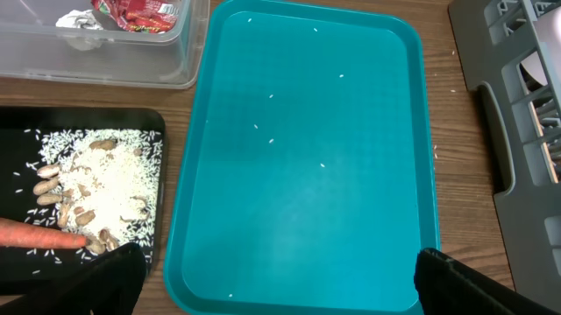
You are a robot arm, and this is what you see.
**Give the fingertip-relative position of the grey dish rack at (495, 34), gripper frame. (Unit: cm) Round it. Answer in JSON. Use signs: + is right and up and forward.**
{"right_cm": 28, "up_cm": 6, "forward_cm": 34}

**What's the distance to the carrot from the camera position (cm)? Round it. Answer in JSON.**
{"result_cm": 28}

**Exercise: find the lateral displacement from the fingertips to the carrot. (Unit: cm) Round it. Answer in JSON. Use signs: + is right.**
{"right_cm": -26}

